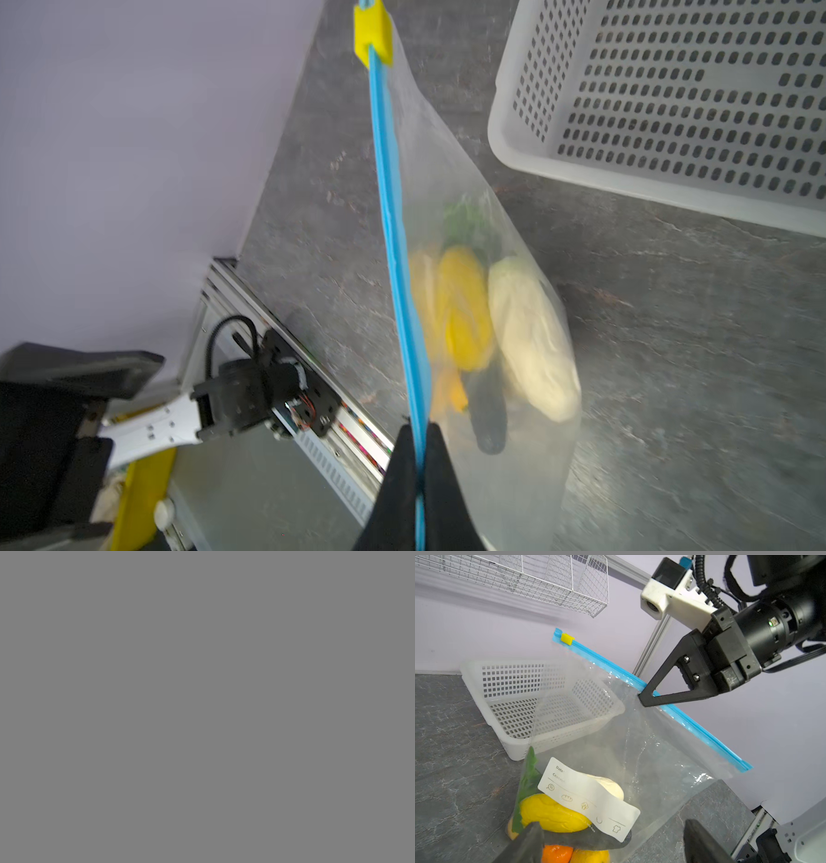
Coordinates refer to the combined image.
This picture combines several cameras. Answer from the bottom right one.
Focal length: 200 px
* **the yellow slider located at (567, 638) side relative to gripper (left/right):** left
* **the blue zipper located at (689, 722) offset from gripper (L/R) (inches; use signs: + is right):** 3.7
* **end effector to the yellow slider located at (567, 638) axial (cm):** 17.0
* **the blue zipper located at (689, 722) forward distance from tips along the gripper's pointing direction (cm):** 13.9
